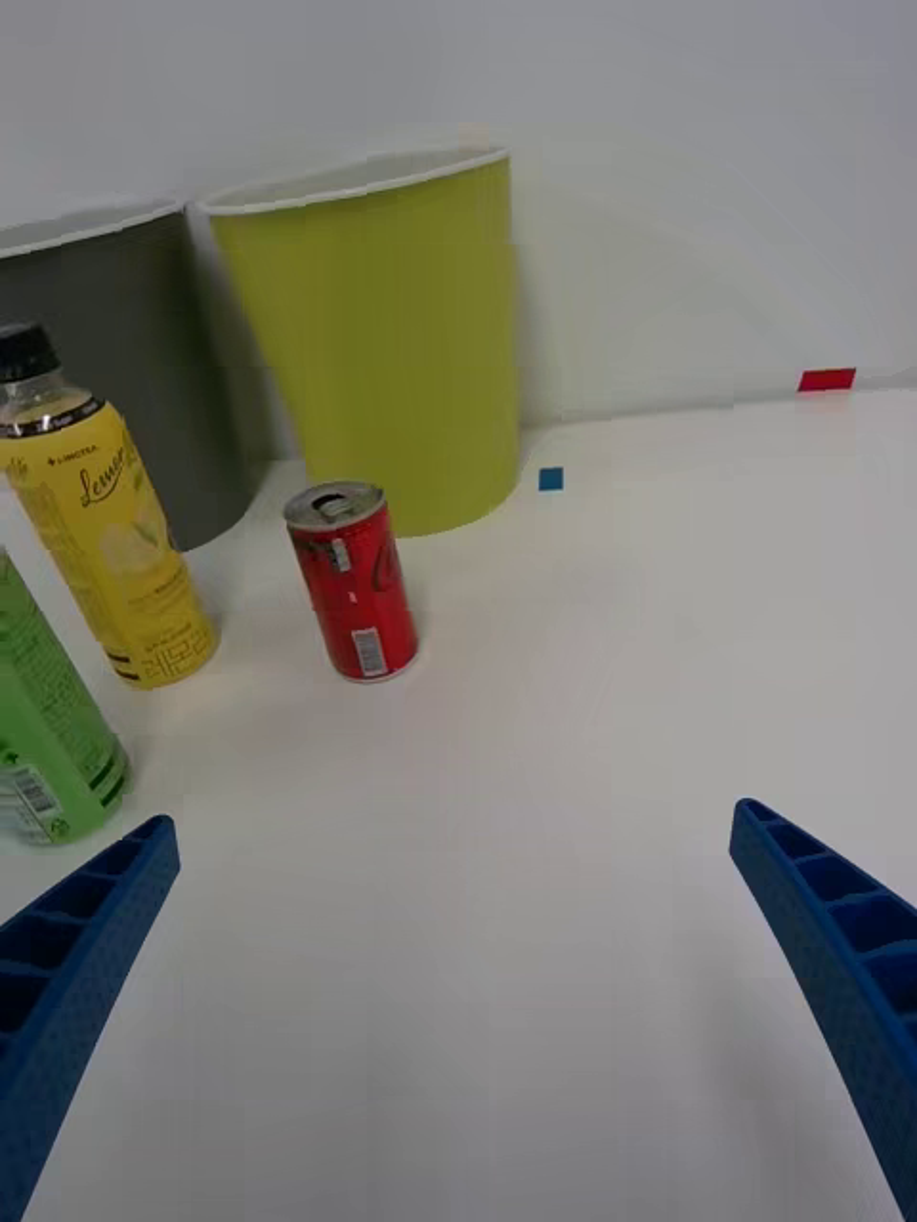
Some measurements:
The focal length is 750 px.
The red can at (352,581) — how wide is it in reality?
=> Approx. 5 cm
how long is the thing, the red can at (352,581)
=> Approx. 11 cm
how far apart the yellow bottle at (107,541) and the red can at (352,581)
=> Approx. 13 cm
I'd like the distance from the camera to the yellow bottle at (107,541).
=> Approx. 39 cm
